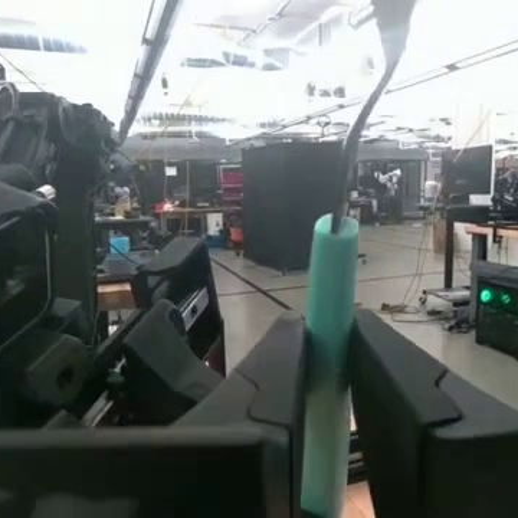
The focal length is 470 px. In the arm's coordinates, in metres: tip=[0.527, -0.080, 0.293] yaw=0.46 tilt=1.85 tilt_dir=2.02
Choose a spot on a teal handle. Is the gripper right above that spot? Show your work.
Teal handle: pixel (328, 361)
Going straight down, the gripper lands at: (336, 481)
Error right in the picture ≈ -0.002 m
Error up in the picture ≈ -0.013 m (as if seen from straight overhead; perspective puts the point's pixel above the landing spot)
Picture right, in the arm's axes = (cos(yaw), sin(yaw)) = (cos(0.46), sin(0.46)) = (0.896, 0.444)
Picture up, in the arm's axes = (-sin(yaw), cos(yaw)) = (-0.444, 0.896)
Move = error right × picture right + error up × picture up = -0.002 × (0.896, 0.444) + (-0.013) × (-0.444, 0.896) = (0.004, -0.013) m
Target = tip + move = (0.527, -0.080) + (0.004, -0.013) = (0.531, -0.093) m
Length of the move = √(0.004² + (-0.013)²) = 0.014 m
Lined up (within 0.02 m)? 0.014 < 0.02, so yes
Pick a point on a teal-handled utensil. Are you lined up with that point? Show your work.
Teal-handled utensil: pixel (331, 289)
Going straight down, the gripper lands at: (336, 481)
Error right in the picture ≈ -0.001 m
Error up in the picture ≈ -0.013 m (as if seen from straight overhead; perspective puts the point's pixel above the landing spot)
Picture right, in the arm's axes = (cos(yaw), sin(yaw)) = (cos(0.46), sin(0.46)) = (0.896, 0.444)
Picture up, in the arm's axes = (-sin(yaw), cos(yaw)) = (-0.444, 0.896)
Move = error right × picture right + error up × picture up = -0.001 × (0.896, 0.444) + (-0.013) × (-0.444, 0.896) = (0.005, -0.012) m
Target = tip + move = (0.527, -0.080) + (0.005, -0.012) = (0.532, -0.092) m
Length of the move = √(0.005² + (-0.012)²) = 0.013 m
Lined up (within 0.02 m)? 0.013 < 0.02, so yes
